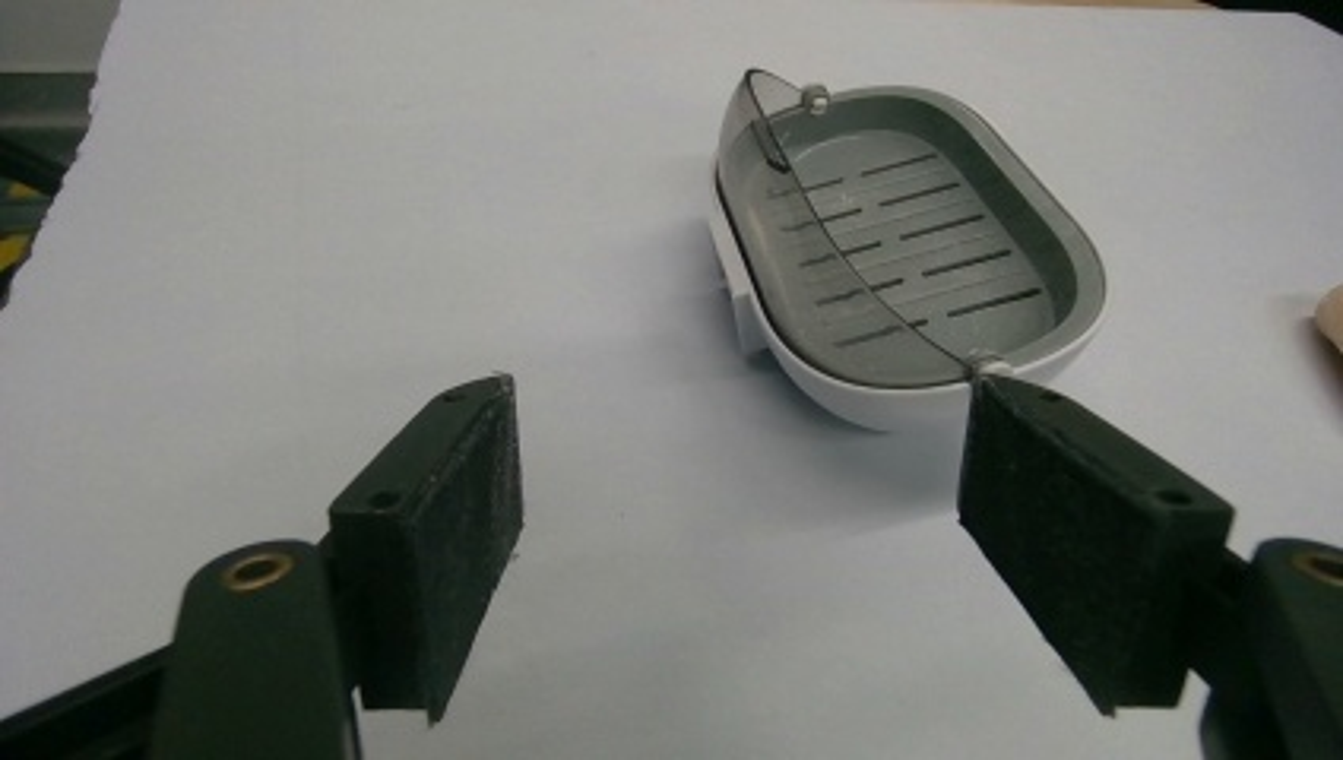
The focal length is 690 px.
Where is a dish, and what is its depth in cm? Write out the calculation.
Location: (910, 261)
Edge pixels: (715, 238), (1102, 281)
Size in pixels = sqrt((1102 - 715)^2 + (281 - 238)^2) = 389 px
True size: about 10.3 cm
Distance from the camera = focal length * true size / size in pixels = 690 * 10.3 / 389 = 18.3 cm
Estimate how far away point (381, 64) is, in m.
0.299
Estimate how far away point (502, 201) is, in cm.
24.8
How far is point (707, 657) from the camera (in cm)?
15.1
